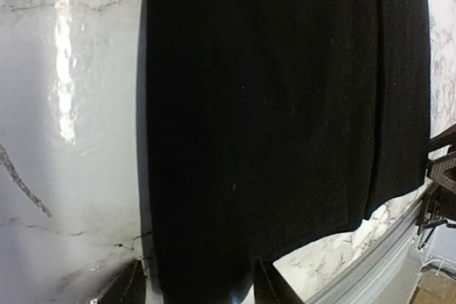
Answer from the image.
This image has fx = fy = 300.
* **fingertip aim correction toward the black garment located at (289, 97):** Right: 0.036 m and up: 0.049 m
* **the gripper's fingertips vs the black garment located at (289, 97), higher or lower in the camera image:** Lower
